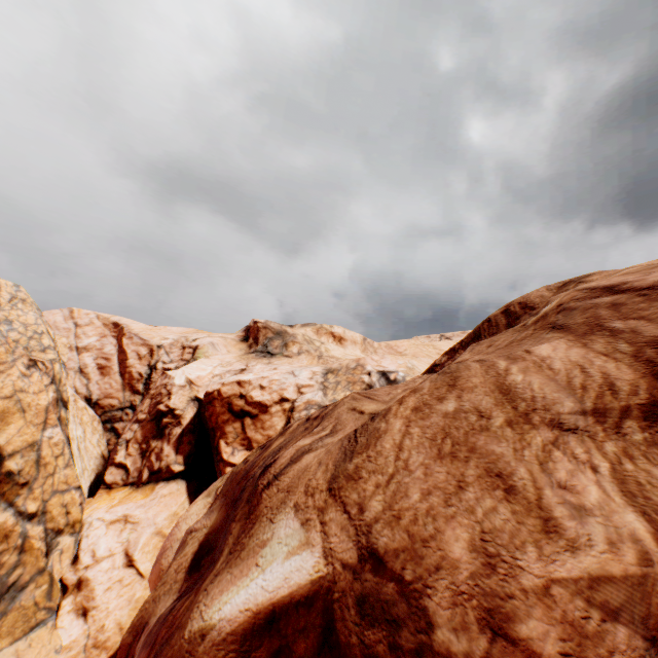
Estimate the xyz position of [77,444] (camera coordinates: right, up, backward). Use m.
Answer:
(-21.23, -9.77, -27.78)

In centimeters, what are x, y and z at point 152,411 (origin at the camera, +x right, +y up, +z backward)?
(-1467, -689, -2738)

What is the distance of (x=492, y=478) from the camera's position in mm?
3734

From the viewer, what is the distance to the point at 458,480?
3.81 m

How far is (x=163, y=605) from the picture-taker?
289 inches

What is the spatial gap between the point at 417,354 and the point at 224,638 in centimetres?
4054

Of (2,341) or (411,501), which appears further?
(2,341)

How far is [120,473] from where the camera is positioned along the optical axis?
1019 inches

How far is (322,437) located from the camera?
260 inches

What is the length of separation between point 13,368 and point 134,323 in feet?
70.3

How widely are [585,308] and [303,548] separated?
6945 millimetres

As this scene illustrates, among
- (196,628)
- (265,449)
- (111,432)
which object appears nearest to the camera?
(196,628)

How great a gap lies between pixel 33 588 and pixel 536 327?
26852 mm

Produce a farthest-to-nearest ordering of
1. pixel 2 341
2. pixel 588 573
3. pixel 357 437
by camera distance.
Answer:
pixel 2 341 > pixel 357 437 > pixel 588 573

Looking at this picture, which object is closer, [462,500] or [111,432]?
[462,500]

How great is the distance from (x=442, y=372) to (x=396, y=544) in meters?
2.99

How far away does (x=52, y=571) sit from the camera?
18641mm

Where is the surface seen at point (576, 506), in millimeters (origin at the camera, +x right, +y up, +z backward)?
(2453, -1759, -3264)

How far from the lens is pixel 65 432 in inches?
928

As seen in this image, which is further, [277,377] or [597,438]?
[277,377]

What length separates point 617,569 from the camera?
270cm

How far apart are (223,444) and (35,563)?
11.1m

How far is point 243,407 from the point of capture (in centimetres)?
2436
